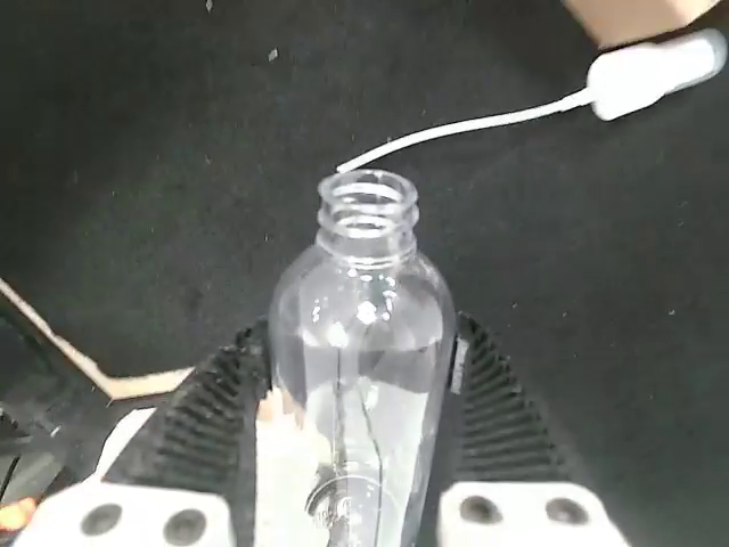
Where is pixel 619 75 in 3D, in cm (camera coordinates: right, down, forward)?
(10.1, -7.4, 20.0)

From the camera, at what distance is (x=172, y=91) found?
8.01 inches

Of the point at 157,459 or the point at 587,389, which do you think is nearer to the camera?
the point at 157,459

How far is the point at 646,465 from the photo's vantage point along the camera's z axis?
0.826ft

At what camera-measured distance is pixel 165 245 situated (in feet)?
0.710

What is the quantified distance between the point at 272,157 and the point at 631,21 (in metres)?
0.140

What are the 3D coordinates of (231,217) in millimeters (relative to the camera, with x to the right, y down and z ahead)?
(-52, -21, 215)

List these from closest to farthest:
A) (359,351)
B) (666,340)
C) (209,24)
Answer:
(359,351) < (209,24) < (666,340)

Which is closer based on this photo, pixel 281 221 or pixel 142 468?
pixel 142 468

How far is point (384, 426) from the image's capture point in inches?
4.81

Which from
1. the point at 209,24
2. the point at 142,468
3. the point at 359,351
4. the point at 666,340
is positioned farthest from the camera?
the point at 666,340

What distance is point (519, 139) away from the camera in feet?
0.707

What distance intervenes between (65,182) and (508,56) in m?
0.185

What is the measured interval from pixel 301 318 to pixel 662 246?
0.613ft

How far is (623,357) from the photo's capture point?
239mm

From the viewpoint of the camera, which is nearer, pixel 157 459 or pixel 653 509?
pixel 157 459

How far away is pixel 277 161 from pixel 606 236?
0.478ft

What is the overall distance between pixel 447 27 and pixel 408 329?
0.142 meters

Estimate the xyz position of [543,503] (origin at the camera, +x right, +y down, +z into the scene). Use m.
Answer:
(0.027, 0.034, 0.075)

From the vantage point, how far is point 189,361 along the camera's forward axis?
0.751 feet

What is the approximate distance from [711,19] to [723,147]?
0.053 m

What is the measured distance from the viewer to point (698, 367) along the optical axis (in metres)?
0.242

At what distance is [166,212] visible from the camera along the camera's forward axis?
0.700 feet
